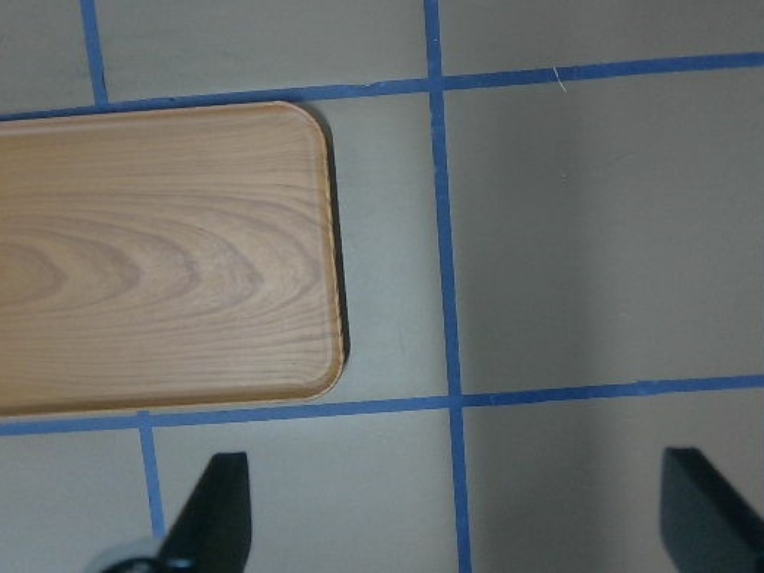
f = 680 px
The tray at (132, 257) is positioned to the gripper's left.
In the gripper's forward direction, the gap from the tips to the tray measures 341 millimeters.
